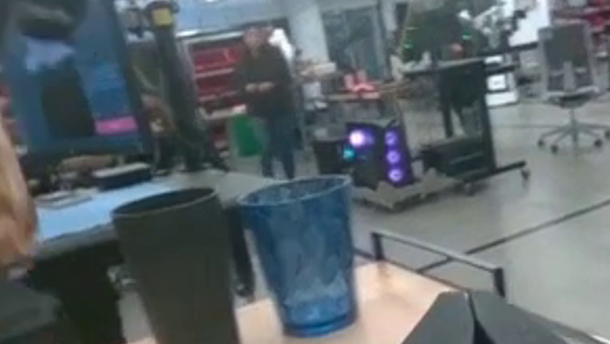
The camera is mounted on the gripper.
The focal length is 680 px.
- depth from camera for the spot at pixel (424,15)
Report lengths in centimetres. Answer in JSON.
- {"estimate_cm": 525.2}
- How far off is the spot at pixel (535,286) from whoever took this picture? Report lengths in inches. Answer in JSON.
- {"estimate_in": 123.7}
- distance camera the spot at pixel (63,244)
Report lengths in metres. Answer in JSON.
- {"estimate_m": 1.122}
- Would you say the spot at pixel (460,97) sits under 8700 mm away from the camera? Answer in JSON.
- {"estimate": true}
